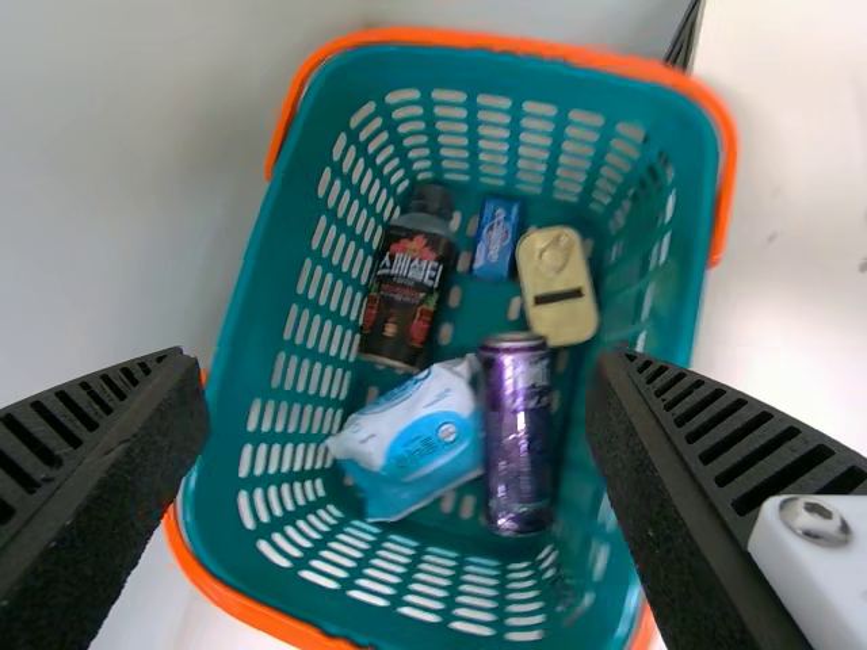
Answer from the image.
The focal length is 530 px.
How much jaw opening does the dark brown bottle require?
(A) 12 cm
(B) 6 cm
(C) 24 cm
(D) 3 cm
(B)
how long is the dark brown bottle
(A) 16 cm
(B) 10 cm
(A)
